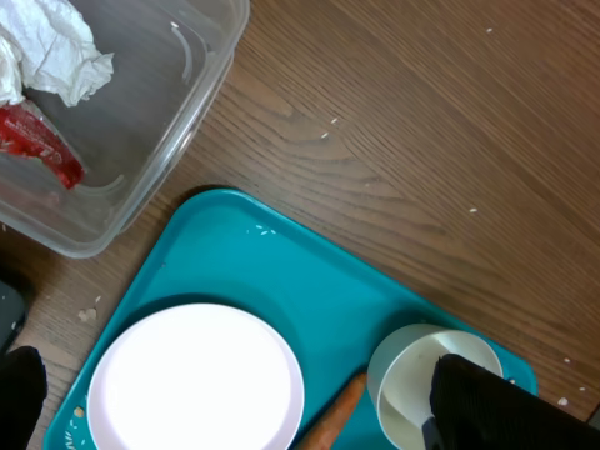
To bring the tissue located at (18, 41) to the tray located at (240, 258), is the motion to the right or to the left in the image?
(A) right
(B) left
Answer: A
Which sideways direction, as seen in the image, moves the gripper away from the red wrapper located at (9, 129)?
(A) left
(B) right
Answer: B
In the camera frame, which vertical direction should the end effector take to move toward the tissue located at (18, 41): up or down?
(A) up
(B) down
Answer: A
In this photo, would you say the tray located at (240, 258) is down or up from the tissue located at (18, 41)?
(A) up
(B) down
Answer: B
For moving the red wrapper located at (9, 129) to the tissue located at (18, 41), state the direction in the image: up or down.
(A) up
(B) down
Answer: A
